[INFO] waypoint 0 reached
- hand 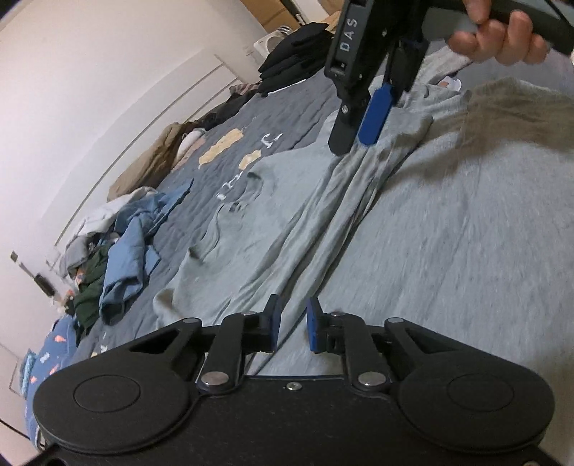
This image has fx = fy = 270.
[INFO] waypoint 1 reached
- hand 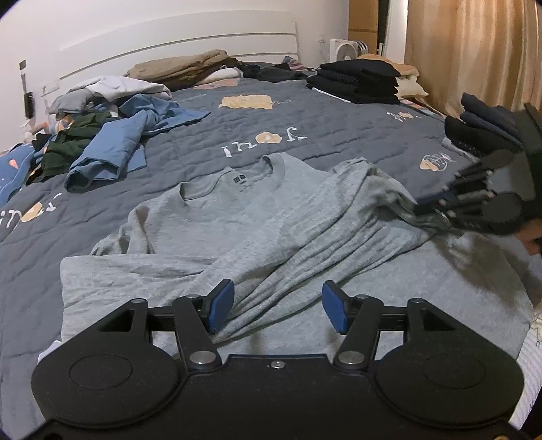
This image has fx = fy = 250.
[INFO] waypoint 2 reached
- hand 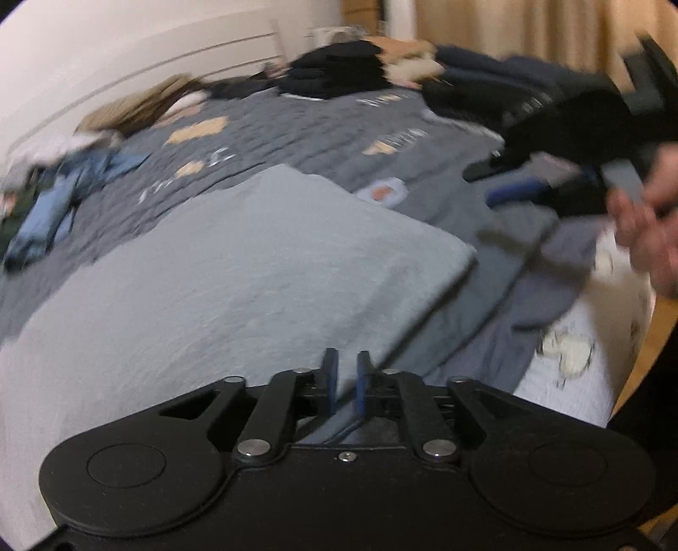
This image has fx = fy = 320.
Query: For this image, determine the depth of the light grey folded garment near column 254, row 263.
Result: 8.7 inches.
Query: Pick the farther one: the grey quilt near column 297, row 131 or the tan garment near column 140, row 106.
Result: The tan garment.
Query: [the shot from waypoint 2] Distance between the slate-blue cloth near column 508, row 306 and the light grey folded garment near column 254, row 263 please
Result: 7.4 inches.
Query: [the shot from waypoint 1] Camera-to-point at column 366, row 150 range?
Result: 19.5 inches.
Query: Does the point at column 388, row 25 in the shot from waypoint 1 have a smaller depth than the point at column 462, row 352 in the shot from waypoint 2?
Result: No.
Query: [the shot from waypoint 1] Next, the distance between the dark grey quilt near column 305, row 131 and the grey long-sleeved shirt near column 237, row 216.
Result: 13.7 inches.
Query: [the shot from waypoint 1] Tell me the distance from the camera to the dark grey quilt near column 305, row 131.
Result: 22.5 inches.
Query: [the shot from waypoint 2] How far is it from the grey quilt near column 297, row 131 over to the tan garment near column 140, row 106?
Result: 43.4 inches.
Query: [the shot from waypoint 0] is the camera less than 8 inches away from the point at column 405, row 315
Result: Yes.
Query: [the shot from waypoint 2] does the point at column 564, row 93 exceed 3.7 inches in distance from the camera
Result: Yes.
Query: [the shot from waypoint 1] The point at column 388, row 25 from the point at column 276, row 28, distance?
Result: 35.0 inches.
